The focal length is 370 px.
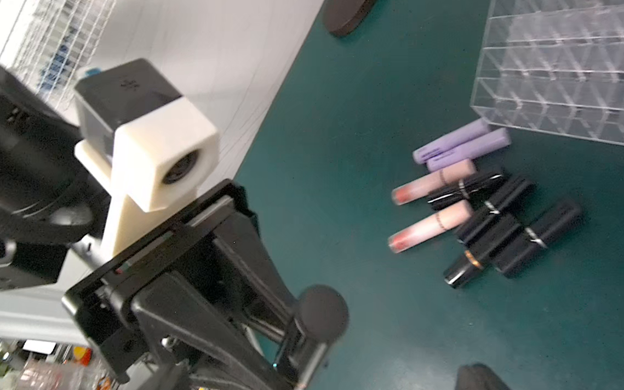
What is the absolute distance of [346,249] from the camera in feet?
1.515

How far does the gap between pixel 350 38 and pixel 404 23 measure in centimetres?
11.8

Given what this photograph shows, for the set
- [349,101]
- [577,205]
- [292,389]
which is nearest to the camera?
[292,389]

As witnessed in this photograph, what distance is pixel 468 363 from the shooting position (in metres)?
0.316

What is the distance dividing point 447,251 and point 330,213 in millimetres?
181

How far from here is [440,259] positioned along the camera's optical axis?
14.44 inches

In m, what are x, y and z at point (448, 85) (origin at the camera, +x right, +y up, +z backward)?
(0.161, 0.122, -0.429)

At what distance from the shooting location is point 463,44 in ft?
1.414

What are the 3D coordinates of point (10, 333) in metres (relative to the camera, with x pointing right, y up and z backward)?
(-0.333, -0.142, -0.417)

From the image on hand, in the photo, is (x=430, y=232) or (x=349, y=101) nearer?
(x=430, y=232)

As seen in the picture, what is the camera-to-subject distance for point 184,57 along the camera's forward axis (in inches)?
26.61

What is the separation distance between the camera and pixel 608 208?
27.7 centimetres

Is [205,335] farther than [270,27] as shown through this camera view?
No

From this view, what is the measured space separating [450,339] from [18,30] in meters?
0.678

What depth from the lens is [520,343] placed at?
292mm

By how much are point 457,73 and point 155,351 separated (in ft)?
1.324

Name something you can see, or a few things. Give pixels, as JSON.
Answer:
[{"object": "clear organizer", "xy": [602, 49]}]

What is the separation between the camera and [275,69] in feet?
2.543
